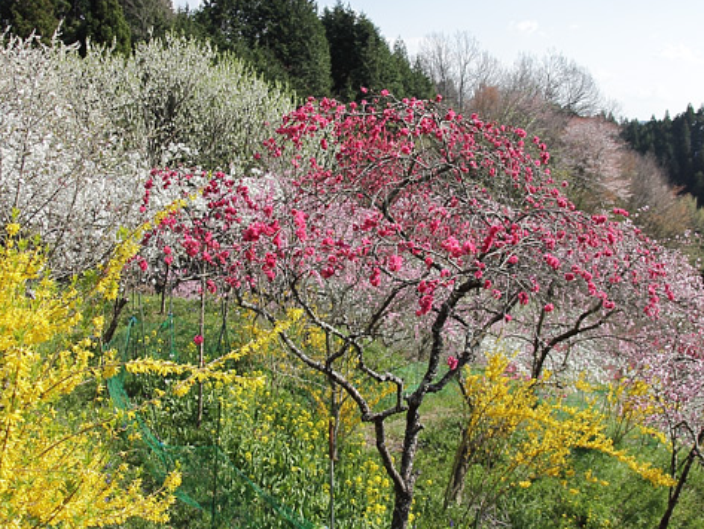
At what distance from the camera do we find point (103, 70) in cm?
1595

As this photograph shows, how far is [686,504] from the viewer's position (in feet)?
23.2

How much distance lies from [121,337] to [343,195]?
4.49 m

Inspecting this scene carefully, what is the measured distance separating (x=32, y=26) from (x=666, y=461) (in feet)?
82.9

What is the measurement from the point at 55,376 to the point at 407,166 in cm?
454

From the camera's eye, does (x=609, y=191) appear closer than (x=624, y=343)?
No

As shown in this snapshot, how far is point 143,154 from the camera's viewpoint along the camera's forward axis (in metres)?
11.2

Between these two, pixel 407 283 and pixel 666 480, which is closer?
pixel 407 283

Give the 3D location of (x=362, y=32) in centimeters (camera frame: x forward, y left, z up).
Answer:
(2865, -48, 1074)

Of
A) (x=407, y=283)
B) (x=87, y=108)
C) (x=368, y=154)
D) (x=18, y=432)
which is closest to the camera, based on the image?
(x=18, y=432)

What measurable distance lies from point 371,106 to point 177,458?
3.74 m

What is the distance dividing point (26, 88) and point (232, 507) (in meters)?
8.06

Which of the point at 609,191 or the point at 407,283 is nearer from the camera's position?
the point at 407,283

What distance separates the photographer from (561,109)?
116 feet

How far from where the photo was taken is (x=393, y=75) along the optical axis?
2853 cm

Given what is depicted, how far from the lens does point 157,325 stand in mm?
9625

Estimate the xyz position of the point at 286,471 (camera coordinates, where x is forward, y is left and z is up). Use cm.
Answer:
(559, 59, -187)

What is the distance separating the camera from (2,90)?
33.7 ft

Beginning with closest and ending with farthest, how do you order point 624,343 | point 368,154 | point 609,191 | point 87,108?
point 368,154 < point 624,343 < point 87,108 < point 609,191

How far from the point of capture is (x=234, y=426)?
6077 mm

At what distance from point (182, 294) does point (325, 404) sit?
6946mm

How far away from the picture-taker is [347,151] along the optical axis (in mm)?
6001

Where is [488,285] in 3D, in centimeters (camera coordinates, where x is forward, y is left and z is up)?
(432, -96, -15)
